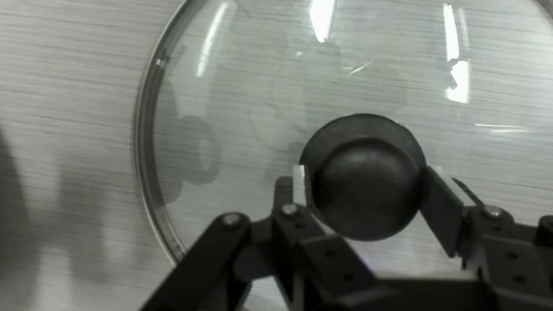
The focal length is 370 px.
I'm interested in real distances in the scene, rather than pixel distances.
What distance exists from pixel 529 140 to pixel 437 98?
53 mm

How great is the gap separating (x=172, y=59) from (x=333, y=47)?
0.087m

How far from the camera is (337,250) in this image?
9.7 cm

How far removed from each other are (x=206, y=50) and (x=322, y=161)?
0.090 meters

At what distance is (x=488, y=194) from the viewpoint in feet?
0.646

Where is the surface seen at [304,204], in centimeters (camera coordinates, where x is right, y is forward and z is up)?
(1.0, 13.1, -1.7)

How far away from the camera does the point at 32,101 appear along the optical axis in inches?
8.76

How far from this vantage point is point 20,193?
0.785ft

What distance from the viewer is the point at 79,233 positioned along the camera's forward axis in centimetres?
24.1

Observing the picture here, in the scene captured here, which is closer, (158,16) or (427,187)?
(427,187)

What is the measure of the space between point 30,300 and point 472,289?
278mm

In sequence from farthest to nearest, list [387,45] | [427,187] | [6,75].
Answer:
[6,75]
[387,45]
[427,187]

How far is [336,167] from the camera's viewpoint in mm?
159

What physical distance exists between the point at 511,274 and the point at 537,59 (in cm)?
13.8

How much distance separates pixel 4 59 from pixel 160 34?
9.6 centimetres

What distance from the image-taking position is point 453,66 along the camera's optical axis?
18.3 centimetres

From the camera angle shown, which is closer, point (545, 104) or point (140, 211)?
point (545, 104)

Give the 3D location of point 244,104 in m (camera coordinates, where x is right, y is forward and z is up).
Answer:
(-0.017, 0.204, 0.028)

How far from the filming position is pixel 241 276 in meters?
0.115

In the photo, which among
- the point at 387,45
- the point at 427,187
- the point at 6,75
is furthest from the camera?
the point at 6,75

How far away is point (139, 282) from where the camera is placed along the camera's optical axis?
0.244m

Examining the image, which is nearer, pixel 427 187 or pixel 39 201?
pixel 427 187

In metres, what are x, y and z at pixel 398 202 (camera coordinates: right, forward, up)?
(0.052, 0.157, -0.020)
